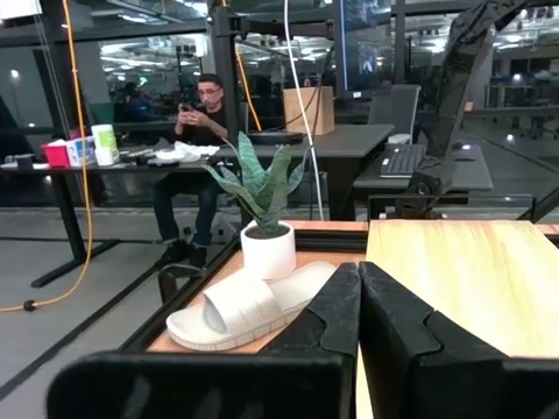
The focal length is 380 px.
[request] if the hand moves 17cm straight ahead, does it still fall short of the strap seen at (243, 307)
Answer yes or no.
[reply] Yes.
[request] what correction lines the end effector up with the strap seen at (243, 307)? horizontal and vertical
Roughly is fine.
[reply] Left by 12cm / down by 23cm.
